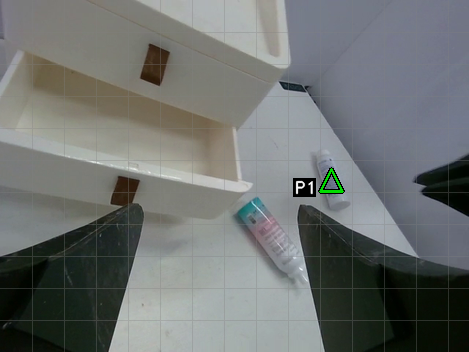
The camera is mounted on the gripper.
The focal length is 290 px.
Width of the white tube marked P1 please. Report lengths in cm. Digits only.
4.1
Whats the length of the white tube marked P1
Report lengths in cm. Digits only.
14.9
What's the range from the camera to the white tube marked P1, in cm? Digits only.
63.6
